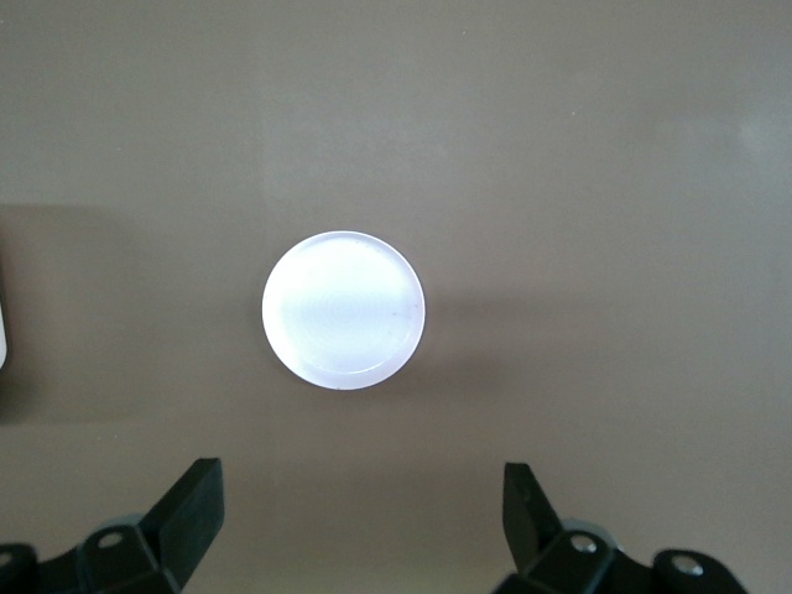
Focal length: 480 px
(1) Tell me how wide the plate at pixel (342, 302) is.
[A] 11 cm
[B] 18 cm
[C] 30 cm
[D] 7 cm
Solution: B
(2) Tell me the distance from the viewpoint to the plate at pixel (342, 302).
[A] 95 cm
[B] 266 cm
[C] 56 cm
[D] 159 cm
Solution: C
